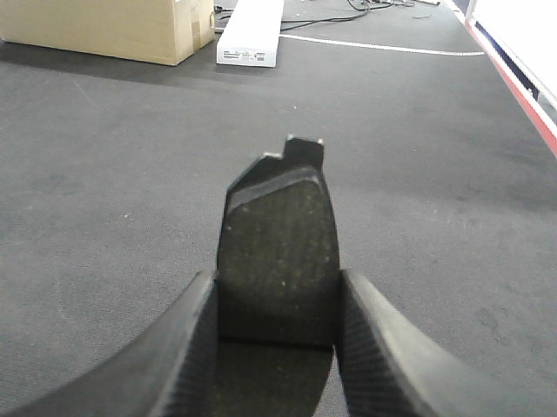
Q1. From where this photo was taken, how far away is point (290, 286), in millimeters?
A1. 118mm

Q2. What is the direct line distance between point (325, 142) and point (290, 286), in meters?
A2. 0.623m

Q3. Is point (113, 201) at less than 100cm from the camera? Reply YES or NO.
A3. YES

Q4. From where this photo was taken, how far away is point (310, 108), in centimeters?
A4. 84.2cm

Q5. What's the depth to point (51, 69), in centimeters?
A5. 93.5cm

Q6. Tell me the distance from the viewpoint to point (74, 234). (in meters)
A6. 0.499m

